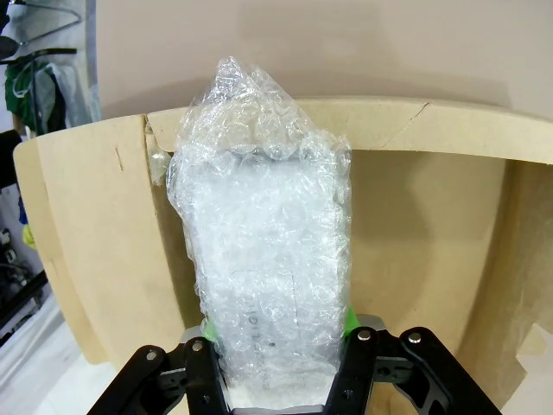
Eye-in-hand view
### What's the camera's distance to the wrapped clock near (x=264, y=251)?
9.1 centimeters

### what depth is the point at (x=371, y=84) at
16.2 centimeters

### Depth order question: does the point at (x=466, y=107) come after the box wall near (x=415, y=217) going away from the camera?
no

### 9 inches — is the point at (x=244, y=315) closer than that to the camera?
yes

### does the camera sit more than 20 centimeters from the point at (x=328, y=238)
no

